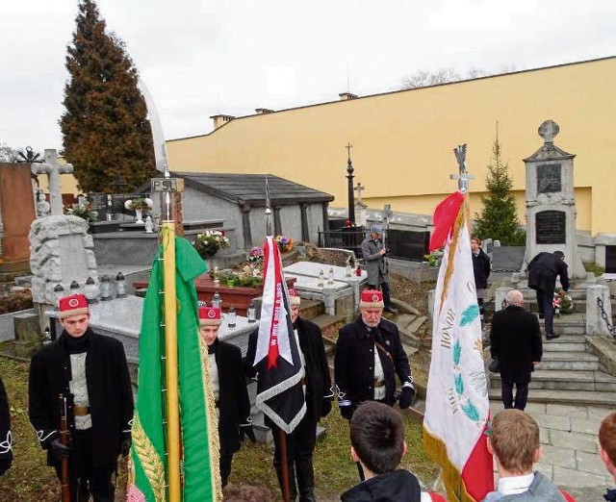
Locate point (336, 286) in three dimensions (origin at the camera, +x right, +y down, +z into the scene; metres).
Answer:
(0.56, 0.69, 10.02)

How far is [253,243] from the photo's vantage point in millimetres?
14500

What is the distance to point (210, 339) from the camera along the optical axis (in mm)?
4047

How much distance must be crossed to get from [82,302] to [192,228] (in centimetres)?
921

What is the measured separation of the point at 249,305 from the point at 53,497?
445cm

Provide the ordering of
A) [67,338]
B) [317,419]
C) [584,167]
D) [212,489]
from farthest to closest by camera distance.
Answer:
[584,167] → [317,419] → [67,338] → [212,489]

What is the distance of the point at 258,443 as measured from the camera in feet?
18.9

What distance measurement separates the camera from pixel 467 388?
3.91 meters

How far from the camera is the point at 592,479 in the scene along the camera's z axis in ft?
18.3

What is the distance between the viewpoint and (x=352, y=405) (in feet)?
15.1

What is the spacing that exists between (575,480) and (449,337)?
2.96 m

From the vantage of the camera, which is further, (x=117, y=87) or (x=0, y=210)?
(x=117, y=87)

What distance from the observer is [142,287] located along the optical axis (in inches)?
365

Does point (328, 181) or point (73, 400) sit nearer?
point (73, 400)

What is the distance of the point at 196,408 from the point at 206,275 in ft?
24.8

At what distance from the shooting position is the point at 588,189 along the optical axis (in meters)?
23.1

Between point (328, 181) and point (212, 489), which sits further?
point (328, 181)

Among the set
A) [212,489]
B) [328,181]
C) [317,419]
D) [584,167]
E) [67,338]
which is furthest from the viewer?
[328,181]

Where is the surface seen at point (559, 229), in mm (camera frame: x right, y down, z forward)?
(5785, -498, 11727)

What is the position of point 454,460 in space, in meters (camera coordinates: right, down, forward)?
(1.11, 1.59, 3.87)

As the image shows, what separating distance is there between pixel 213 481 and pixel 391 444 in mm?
1180

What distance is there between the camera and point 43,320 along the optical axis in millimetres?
7805

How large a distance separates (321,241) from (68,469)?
1328 centimetres
